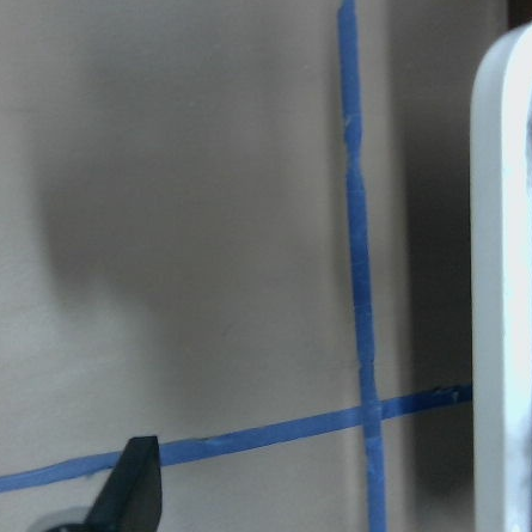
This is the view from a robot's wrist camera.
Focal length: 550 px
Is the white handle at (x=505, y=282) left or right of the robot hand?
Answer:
right
